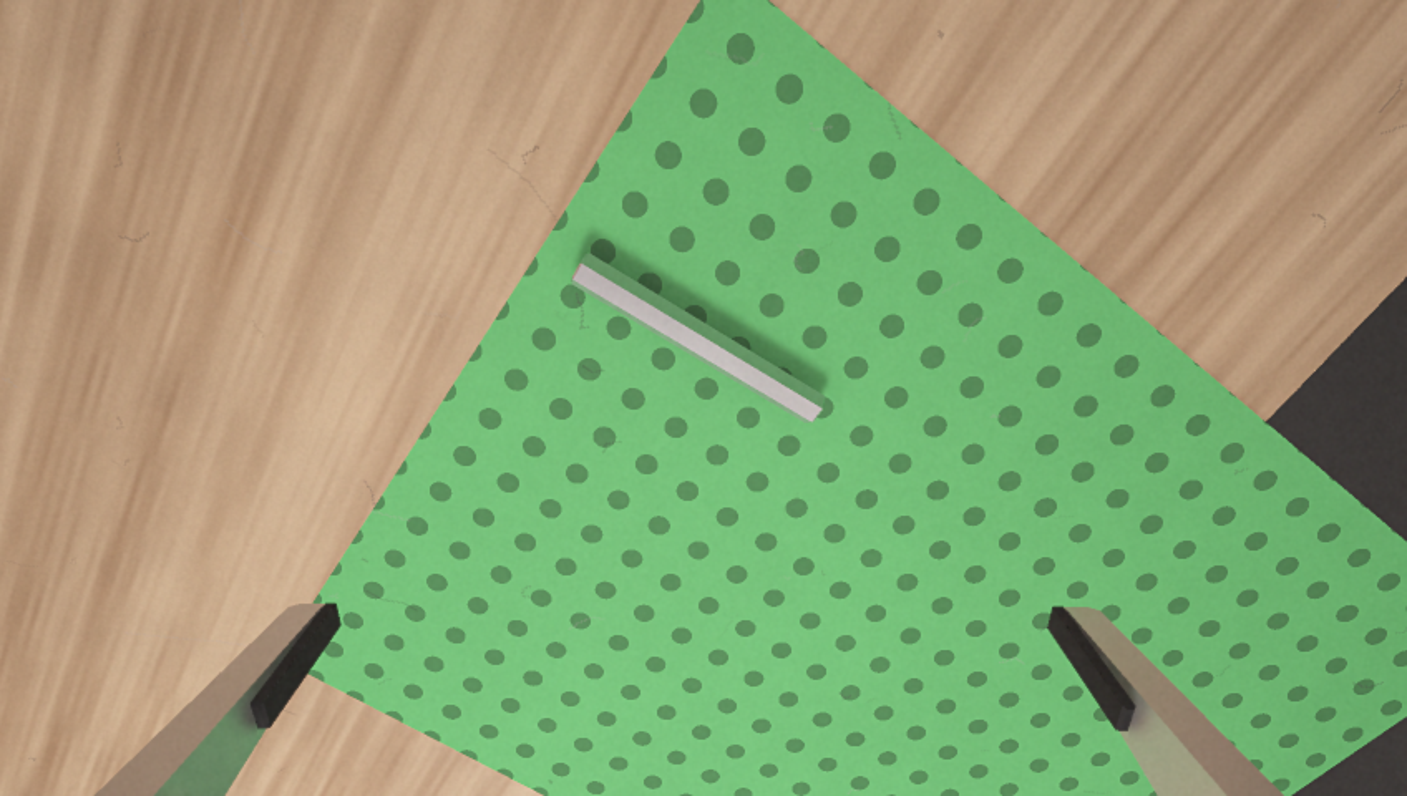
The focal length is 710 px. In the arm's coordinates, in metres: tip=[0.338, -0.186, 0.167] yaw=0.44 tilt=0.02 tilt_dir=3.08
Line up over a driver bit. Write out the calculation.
Driver bit: at (697, 339)
Going straight down, the gripper lands at: (705, 365)
Offset right in the picture: about -0.002 m
Offset up in the picture: about 0.011 m
Picture right, in the arm's axes = (cos(yaw), sin(yaw)) = (cos(0.44), sin(0.44)) = (0.905, 0.426)
Picture up, in the arm's axes = (-sin(yaw), cos(yaw)) = (-0.426, 0.905)
Move = offset right * picture right + offset up * picture up = -0.002 * (0.905, 0.426) + 0.011 * (-0.426, 0.905) = (-0.006, 0.009) m
Goal = tip + move = (0.338, -0.186) + (-0.006, 0.009) = (0.332, -0.177) m
Length of the move = sqrt((-0.006)^2 + 0.009^2) = 0.011 m
Lined up to begin with (within 0.02 m)? 0.011 < 0.02, so yes
